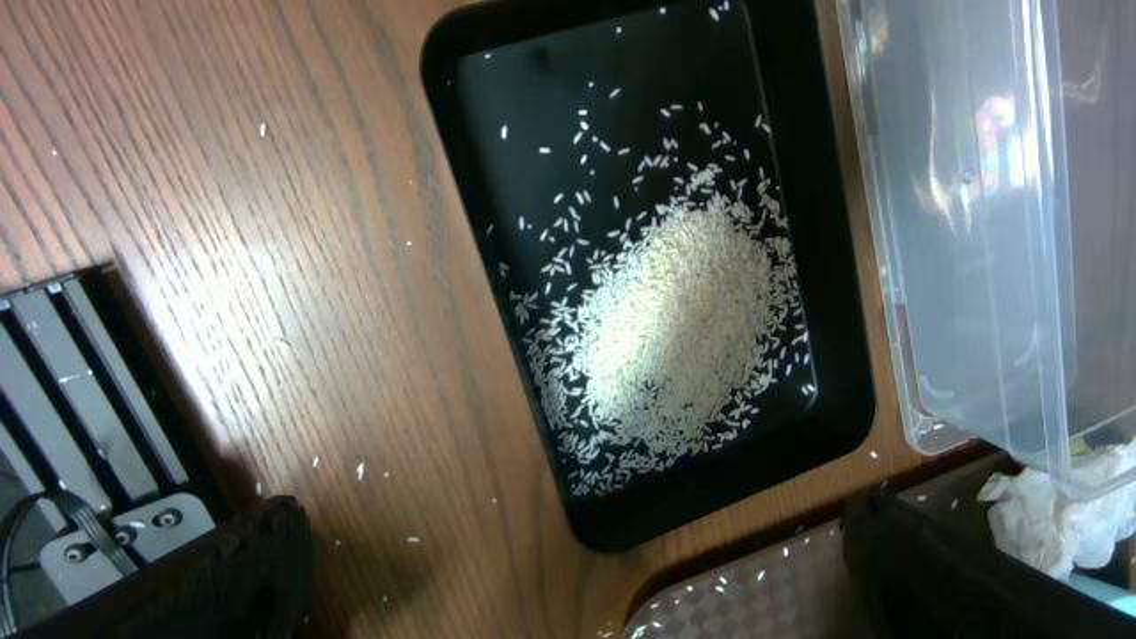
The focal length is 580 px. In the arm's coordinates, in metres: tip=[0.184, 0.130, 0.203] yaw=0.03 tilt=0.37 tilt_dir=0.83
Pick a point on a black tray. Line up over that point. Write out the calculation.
Black tray: at (519, 54)
Spot straight below the gripper: (463, 307)
Gap right in the image ≈ 0.030 m
Gap up in the image ≈ 0.124 m
Image right, in the arm's axes = (cos(yaw), sin(yaw)) = (cos(0.03), sin(0.03)) = (1.000, 0.030)
Image up, in the arm's axes = (-sin(yaw), cos(yaw)) = (-0.030, 1.000)
Move = gap right × image right + gap up × image up = 0.030 × (1.000, 0.030) + 0.124 × (-0.030, 1.000) = (0.026, 0.125) m
Target = tip + move = (0.184, 0.130) + (0.026, 0.125) = (0.210, 0.255) m
Length of the move = √(0.026² + 0.125²) = 0.128 m
Lined up before moving (within 0.02 m)? 0.128 ≥ 0.02, so no
